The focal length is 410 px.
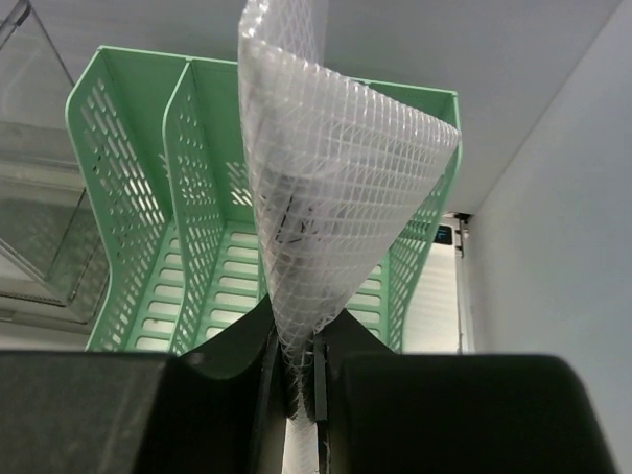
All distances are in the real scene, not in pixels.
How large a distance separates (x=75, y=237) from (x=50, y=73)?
152 millimetres

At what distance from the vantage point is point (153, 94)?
403 mm

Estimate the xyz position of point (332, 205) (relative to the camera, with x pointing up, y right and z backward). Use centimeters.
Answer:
(0.7, 0.4, -8.8)

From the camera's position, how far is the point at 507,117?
47.8cm

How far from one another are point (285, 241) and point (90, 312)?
44.3cm

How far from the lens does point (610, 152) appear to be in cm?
34.7

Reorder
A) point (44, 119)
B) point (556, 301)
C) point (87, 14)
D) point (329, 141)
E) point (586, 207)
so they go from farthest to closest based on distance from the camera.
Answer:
point (87, 14) > point (556, 301) > point (586, 207) > point (44, 119) > point (329, 141)

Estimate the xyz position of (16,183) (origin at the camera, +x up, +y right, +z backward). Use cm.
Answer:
(4.2, -23.2, -31.8)

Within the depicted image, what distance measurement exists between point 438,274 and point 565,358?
234 mm

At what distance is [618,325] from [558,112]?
24.0cm

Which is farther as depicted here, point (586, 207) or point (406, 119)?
point (586, 207)

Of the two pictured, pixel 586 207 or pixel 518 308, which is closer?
pixel 586 207

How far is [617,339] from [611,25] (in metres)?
0.282

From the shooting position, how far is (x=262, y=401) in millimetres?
64

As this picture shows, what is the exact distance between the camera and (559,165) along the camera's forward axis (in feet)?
1.382

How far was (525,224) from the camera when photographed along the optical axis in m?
0.476

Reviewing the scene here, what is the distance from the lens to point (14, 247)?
1.062ft

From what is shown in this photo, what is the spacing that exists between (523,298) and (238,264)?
1.175 feet

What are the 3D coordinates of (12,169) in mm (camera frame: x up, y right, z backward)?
(51, -231, -312)

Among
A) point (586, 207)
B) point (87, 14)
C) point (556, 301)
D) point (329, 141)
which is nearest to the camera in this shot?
point (329, 141)

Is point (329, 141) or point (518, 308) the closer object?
point (329, 141)

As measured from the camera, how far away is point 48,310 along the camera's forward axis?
0.436 m

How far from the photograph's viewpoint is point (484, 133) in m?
0.502
